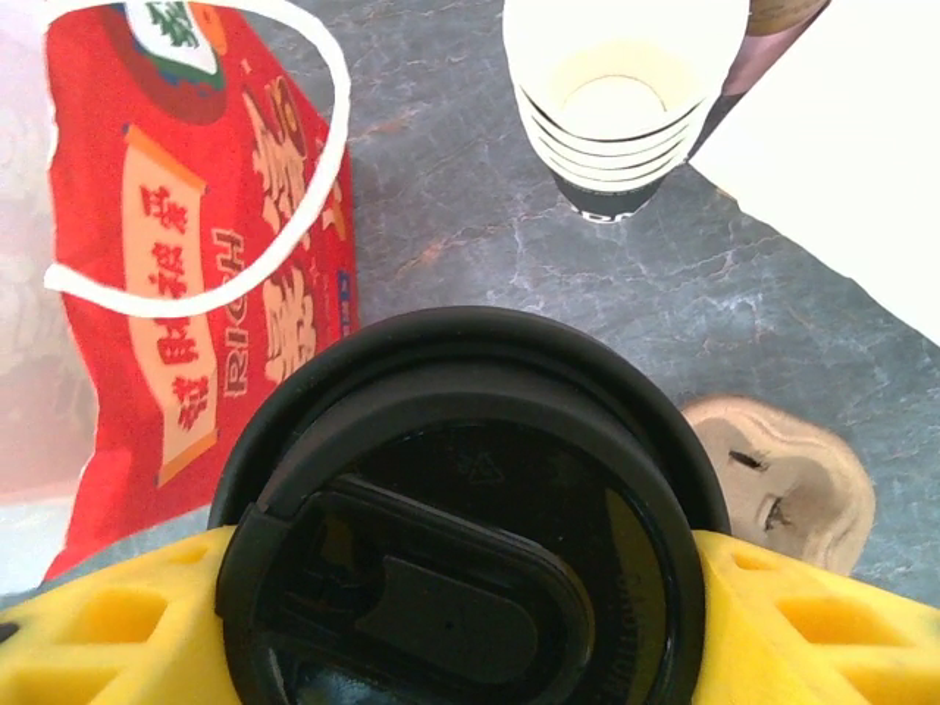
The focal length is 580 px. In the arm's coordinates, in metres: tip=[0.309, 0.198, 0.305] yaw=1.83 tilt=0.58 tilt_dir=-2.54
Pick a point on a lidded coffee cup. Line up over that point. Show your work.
Lidded coffee cup: at (470, 441)
Spot straight below the gripper: (478, 563)
Error right in the image ≈ 0.002 m
Error up in the image ≈ 0.021 m
Image right, in the arm's axes = (cos(yaw), sin(yaw)) = (cos(1.83), sin(1.83)) = (-0.256, 0.967)
Image up, in the arm's axes = (-sin(yaw), cos(yaw)) = (-0.967, -0.256)
Move = error right × image right + error up × image up = 0.002 × (-0.256, 0.967) + 0.021 × (-0.967, -0.256) = (-0.021, -0.003) m
Goal = tip + move = (0.309, 0.198) + (-0.021, -0.003) = (0.288, 0.195) m
Distance to move = √((-0.021)² + (-0.003)²) = 0.021 m
Lined up to begin with (within 0.02 m)? 0.021 ≥ 0.02, so no
